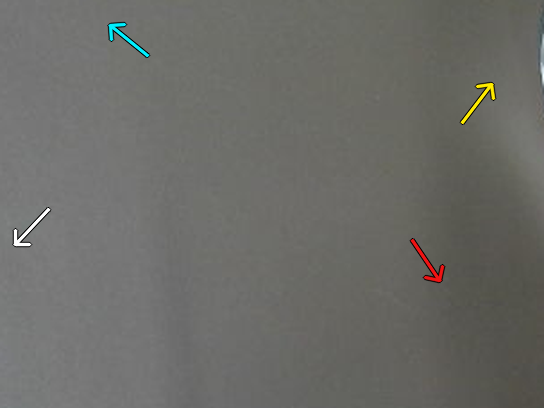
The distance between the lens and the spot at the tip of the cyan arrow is 356 millimetres.
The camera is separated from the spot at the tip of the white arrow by 365 millimetres.
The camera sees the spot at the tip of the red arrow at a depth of 357 millimetres.
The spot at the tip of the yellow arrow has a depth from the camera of 350 millimetres.
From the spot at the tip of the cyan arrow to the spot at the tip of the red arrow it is 179 millimetres.
